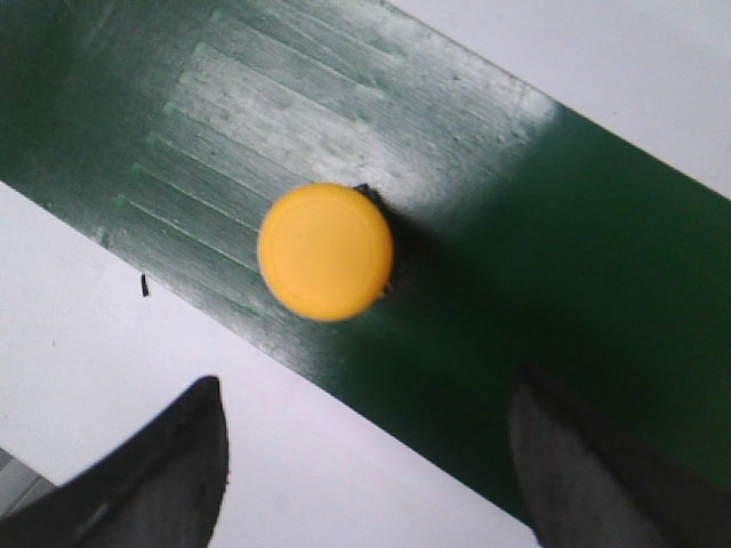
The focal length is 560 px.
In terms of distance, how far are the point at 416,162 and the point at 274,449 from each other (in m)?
0.18

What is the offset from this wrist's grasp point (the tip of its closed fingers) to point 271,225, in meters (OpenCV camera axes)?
(-0.028, -0.042, 0.038)

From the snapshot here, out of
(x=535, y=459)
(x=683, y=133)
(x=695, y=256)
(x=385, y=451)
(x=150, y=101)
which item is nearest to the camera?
(x=535, y=459)

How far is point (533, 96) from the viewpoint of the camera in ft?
0.71

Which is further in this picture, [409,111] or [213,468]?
[409,111]

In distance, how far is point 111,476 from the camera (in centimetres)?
7.8

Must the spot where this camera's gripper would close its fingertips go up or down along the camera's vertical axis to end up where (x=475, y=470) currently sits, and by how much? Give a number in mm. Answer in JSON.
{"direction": "down", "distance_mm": 53}

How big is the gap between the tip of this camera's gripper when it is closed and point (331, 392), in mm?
119

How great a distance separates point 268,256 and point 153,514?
84 mm

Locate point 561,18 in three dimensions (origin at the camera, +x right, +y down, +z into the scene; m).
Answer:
(0.089, -0.112, 0.261)

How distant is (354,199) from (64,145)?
15.2 cm

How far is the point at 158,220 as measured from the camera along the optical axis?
9.20 inches

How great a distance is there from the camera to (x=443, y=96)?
0.22 metres

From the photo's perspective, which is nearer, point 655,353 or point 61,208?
point 655,353

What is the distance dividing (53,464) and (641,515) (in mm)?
339

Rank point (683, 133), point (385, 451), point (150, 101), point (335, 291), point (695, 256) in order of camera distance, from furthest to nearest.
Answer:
1. point (385, 451)
2. point (683, 133)
3. point (150, 101)
4. point (695, 256)
5. point (335, 291)

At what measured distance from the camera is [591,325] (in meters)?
0.22

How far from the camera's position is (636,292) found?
21.3 centimetres

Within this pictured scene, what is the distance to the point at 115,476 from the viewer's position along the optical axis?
0.08 meters

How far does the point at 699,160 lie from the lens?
25.7 centimetres

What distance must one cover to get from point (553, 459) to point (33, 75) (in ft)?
0.81

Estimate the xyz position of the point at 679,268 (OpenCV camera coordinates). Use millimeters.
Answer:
(116, 3, 211)

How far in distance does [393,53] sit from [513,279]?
0.10m

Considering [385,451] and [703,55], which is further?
[385,451]

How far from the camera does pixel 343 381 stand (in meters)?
0.23

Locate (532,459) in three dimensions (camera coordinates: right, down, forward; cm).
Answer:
(3.0, 3.6, 10.4)

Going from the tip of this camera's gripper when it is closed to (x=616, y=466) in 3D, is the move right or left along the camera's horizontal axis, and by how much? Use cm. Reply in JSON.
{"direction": "right", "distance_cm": 3.3}
